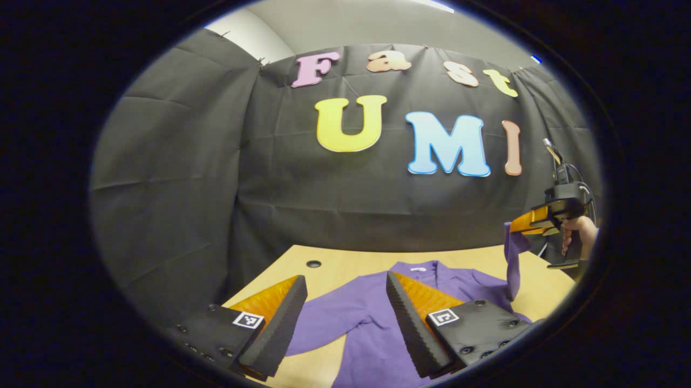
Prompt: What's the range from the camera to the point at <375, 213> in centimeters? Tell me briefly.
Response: About 73.9 cm.

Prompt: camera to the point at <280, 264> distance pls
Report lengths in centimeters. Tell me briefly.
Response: Roughly 56.3 cm from the viewpoint.

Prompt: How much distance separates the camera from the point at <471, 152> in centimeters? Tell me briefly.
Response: It's about 60.6 cm away.

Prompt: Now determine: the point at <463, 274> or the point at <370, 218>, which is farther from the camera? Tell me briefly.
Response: I'd go with the point at <370, 218>.

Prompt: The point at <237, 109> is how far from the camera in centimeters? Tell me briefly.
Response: The depth is 86.2 cm.

